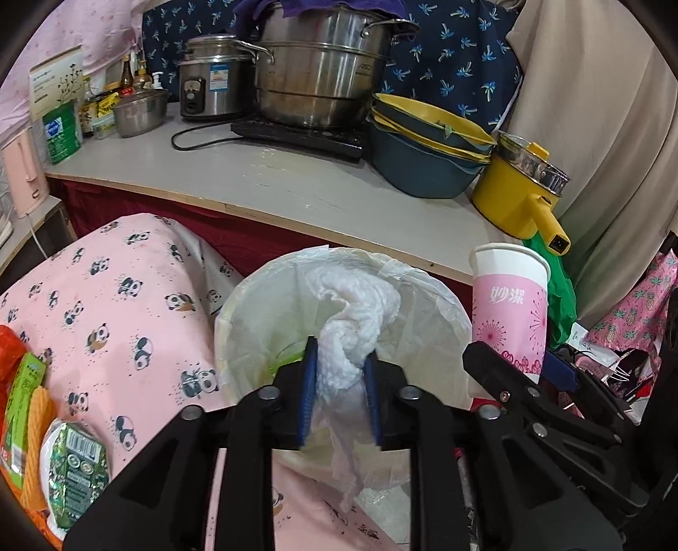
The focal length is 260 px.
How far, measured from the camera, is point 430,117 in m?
0.456

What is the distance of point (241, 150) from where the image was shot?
0.439 m

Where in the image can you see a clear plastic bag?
[441,313]

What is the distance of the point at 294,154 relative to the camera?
459 mm

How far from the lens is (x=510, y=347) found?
0.114m

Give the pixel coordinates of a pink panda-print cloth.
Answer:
(110, 305)

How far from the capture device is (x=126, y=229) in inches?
11.31

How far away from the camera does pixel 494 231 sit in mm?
413

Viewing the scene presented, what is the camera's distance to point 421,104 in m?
0.448

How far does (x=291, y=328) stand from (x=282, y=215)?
15.6 cm

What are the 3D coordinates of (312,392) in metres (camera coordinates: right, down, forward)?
(-0.010, 0.043, 0.088)

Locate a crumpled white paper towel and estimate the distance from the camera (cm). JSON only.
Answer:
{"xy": [356, 313], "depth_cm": 12.1}

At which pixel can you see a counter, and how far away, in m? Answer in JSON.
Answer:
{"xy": [297, 186], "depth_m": 0.371}

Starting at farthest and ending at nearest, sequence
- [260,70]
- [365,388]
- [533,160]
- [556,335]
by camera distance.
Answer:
[556,335], [260,70], [533,160], [365,388]

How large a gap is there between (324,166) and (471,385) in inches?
16.38

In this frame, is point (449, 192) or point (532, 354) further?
point (449, 192)

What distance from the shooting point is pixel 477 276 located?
0.140 metres

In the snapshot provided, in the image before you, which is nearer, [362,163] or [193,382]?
[193,382]

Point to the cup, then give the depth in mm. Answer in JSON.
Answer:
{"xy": [509, 305], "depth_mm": 121}

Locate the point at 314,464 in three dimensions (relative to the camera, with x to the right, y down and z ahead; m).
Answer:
(-0.018, 0.136, 0.150)

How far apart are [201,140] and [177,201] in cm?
23.5

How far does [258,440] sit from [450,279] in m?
0.315

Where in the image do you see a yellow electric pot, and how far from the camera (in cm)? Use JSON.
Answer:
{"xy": [521, 190], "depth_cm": 35.2}
